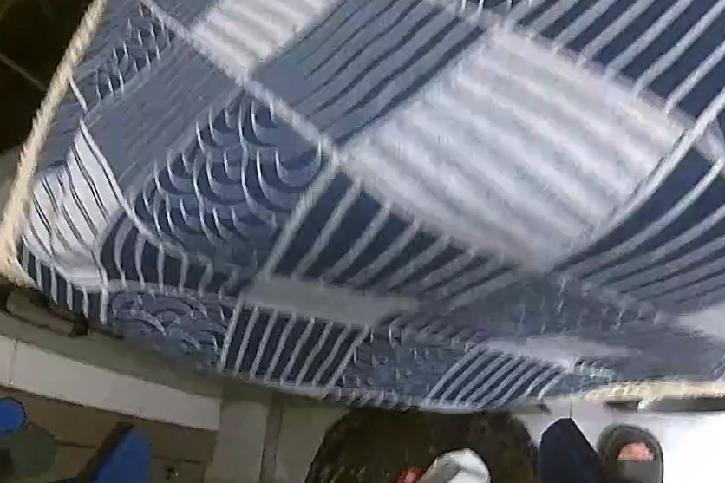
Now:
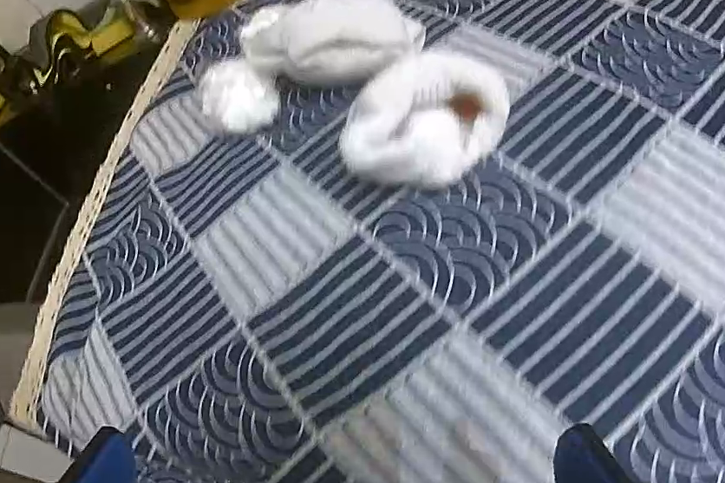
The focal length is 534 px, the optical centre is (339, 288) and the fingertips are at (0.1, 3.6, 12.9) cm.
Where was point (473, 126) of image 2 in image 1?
out of view
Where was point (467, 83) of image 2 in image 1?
out of view
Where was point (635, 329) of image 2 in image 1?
[701, 17]
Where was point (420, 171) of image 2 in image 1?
out of view
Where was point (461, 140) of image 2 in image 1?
out of view
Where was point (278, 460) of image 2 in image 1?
[292, 202]
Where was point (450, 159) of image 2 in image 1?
out of view
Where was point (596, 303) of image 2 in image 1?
out of view
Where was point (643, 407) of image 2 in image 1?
out of view
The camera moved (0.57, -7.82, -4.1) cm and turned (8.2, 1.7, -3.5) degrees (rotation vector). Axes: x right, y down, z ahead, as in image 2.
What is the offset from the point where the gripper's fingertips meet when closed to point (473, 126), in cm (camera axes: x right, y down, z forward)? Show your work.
Same point in image 1: out of view, so can't triangulate
Depth ≈ 23.8 cm
Right of the camera ≈ 6.3 cm
Down from the camera ≈ -7.7 cm
From the fingertips = (right, down, depth) - fingertips = (6.3, -7.7, 23.8) - (0.1, 3.6, 12.9) = (6.2, -11.3, 10.9) cm
Between the fingers? no
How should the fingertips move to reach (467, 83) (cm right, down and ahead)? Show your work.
Same point in image 1: out of view, so can't triangulate
Depth ≈ 22.0 cm
Right of the camera ≈ 5.7 cm
Down from the camera ≈ -9.1 cm
From the fingertips = (right, down, depth) - fingertips = (5.7, -9.1, 22.0) - (0.1, 3.6, 12.9) = (5.6, -12.7, 9.1) cm
Between the fingers? no
